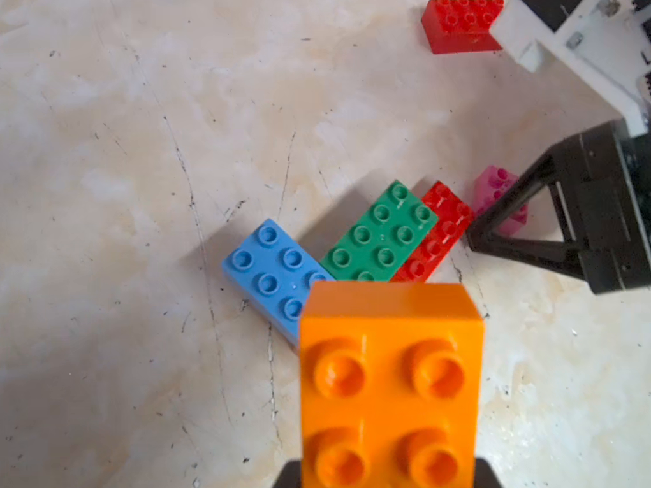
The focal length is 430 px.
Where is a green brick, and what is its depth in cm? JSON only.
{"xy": [370, 253], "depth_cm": 22.7}
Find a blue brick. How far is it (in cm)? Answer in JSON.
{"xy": [271, 269], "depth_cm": 20.9}
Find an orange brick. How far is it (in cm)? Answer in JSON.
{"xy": [391, 340], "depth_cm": 7.5}
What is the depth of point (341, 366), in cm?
7.6
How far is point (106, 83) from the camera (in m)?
0.248
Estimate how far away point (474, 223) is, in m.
0.267
